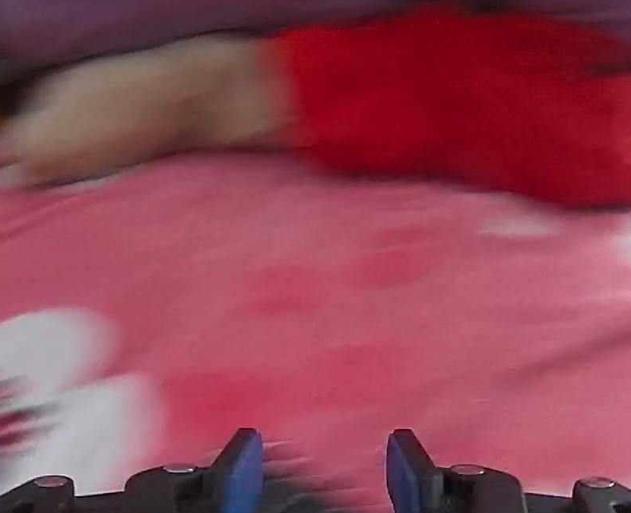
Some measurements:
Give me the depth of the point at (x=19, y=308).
Approx. 329 mm
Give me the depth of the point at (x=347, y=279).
Approx. 347 mm
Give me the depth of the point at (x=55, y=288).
Approx. 346 mm
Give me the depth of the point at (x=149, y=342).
Approx. 302 mm
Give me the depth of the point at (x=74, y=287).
Approx. 347 mm
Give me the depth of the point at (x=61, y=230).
Approx. 409 mm
